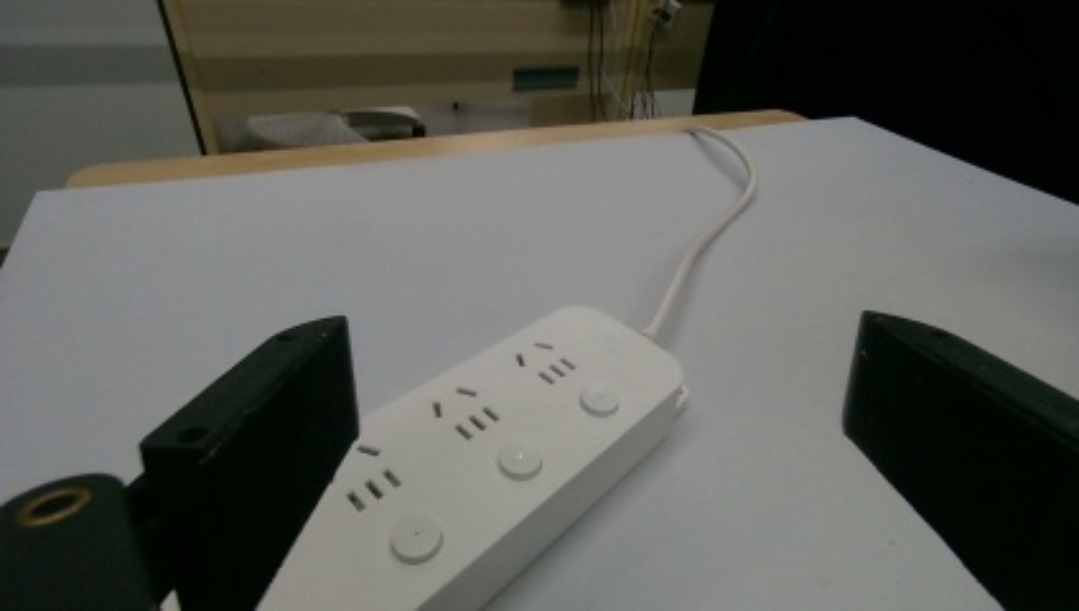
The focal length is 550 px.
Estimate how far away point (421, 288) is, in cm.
31.0
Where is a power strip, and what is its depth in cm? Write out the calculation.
Location: (489, 456)
Edges: (394, 402), (534, 556)
Apparent size = √((534 - 394)² + (556 - 402)²) = 208 px
True size ≈ 7.2 cm
Distance = focal length × true size / apparent size = 550 × 7.2 / 208 = 19.0 cm
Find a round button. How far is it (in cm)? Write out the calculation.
Location: (418, 533)
Edges: (400, 523), (432, 556)
Apparent size = √((432 - 400)² + (556 - 523)²) = 46 px
True size ≈ 1.4 cm
Distance = focal length × true size / apparent size = 550 × 1.4 / 46 = 16.7 cm
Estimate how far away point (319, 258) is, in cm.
32.7
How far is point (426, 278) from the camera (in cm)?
32.0
